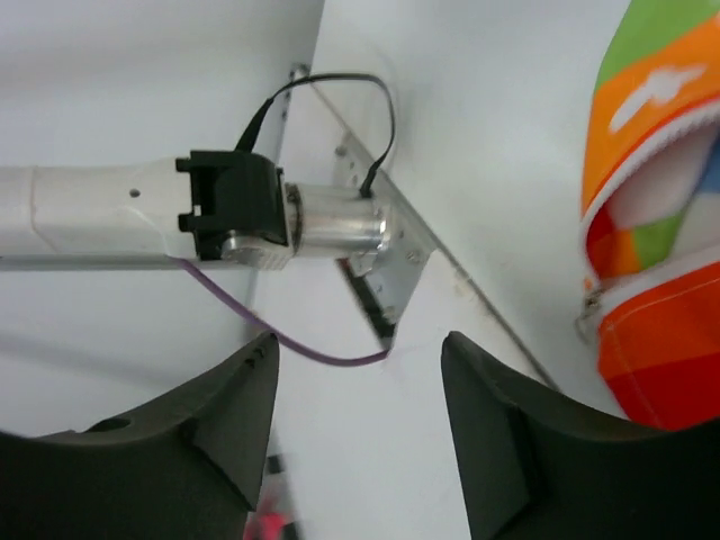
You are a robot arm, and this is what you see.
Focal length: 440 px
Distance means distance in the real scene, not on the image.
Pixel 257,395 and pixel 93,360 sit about 0.94 metres from each other.
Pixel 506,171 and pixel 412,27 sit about 0.17 metres from each other.
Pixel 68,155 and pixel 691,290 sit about 0.73 metres from each other.
